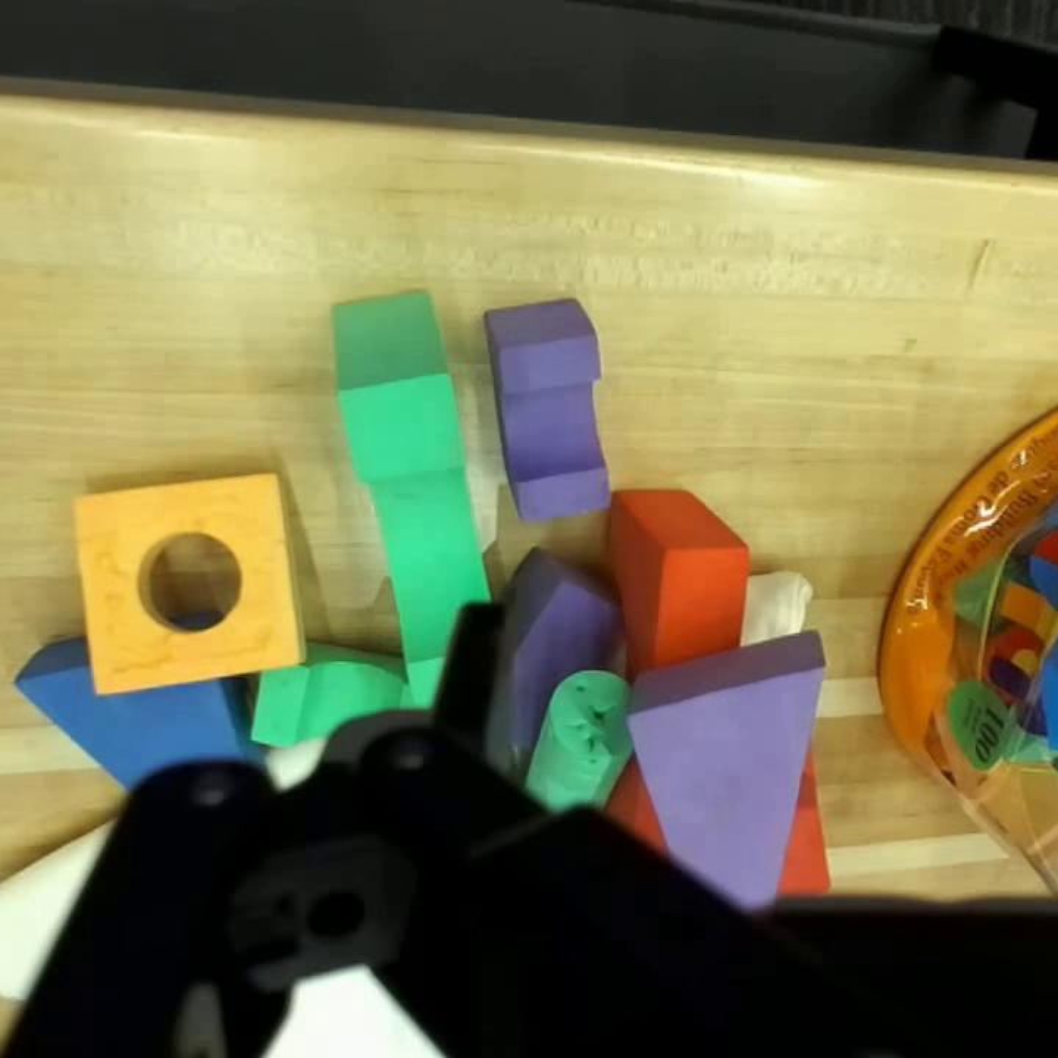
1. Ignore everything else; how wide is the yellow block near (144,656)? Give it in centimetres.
Around 7.5 centimetres, I'd say.
